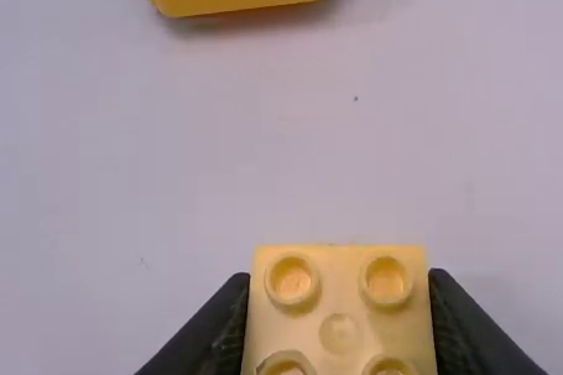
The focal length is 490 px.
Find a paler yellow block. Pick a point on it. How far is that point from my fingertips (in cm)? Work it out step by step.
Where the fingertips would meet: pixel (341, 298), depth ≈ 9.5 cm
Paler yellow block: pixel (338, 324), depth ≈ 8.2 cm
Forward = object depth − fingertip depth = 8.2 − 9.5 = -1.3 cm
Right of the fingertips ≈ -0.1 cm
Down from the fingertips ≈ 0.0 cm
Distance = √(forward² + right² + down²) = √((-1.3)² + (-0.1)² + 0.0²) = 1.3 cm
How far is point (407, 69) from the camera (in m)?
0.139
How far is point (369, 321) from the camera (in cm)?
8.2
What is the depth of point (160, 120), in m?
0.133
